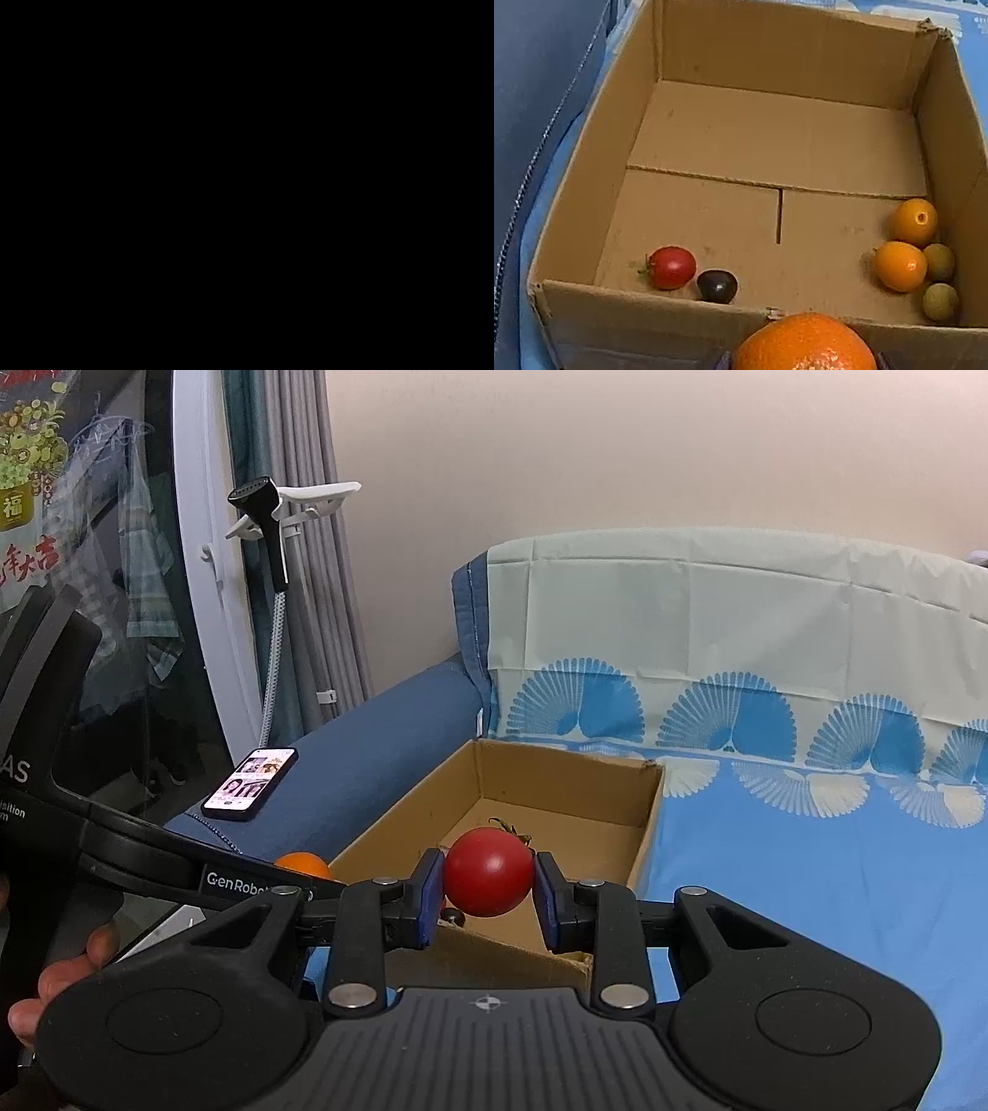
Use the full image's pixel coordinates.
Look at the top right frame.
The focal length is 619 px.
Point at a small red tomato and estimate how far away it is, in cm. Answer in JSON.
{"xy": [669, 267], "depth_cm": 42.4}
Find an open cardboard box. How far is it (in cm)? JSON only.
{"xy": [978, 175], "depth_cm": 43.8}
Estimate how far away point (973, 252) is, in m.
0.425
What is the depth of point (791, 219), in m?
0.505
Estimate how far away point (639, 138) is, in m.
0.540
